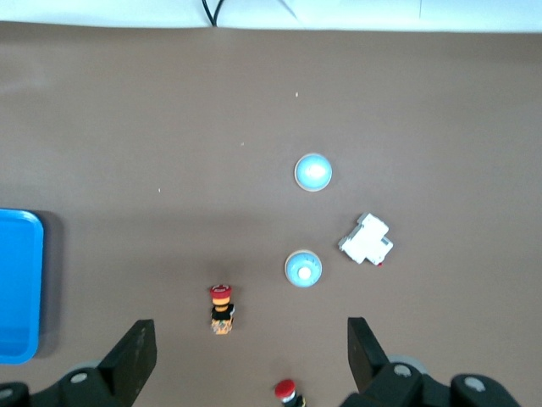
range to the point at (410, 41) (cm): 56.8
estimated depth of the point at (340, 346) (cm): 58.5
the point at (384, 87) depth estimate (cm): 57.1
